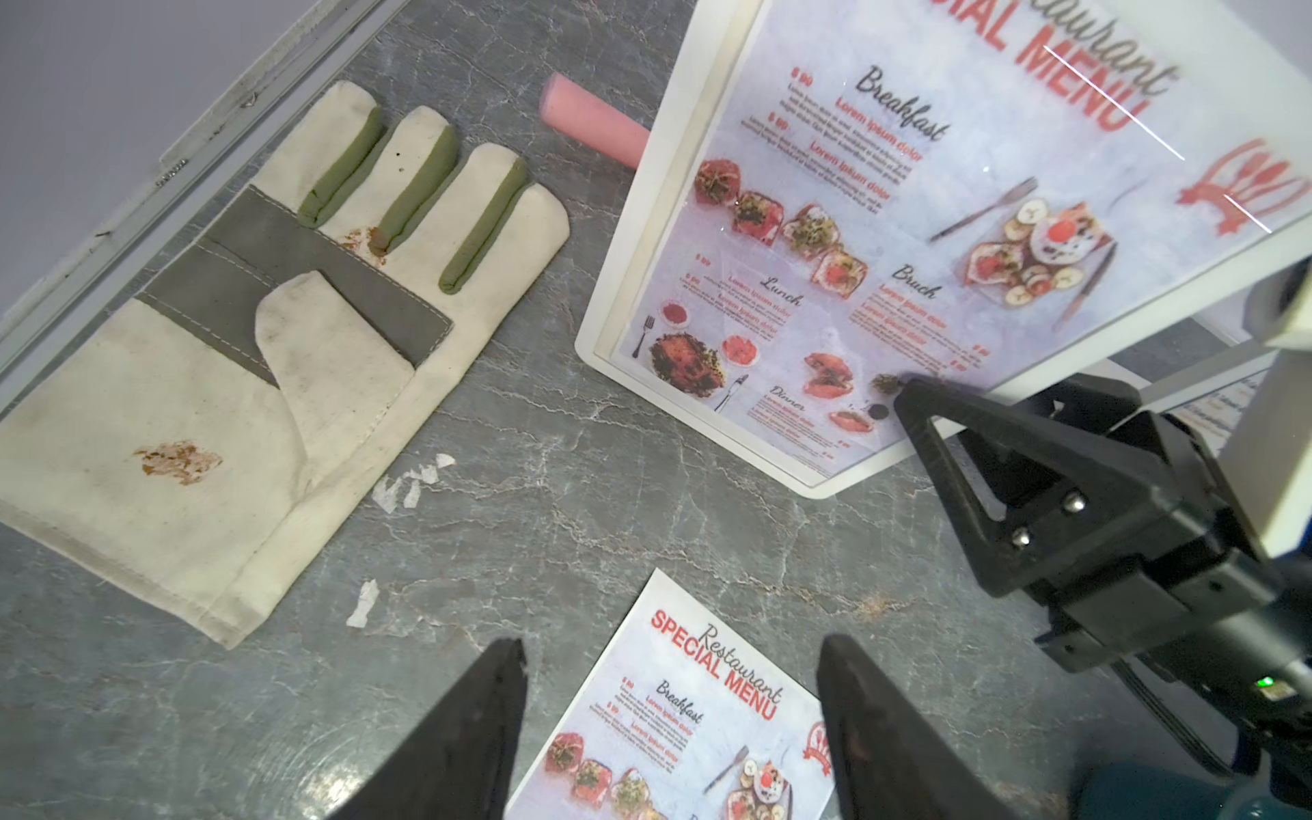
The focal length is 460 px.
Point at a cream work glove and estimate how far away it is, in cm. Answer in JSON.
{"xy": [271, 370], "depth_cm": 21.9}
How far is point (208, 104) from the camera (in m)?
0.254
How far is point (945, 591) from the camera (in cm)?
29.4
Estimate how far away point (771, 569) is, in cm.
26.8
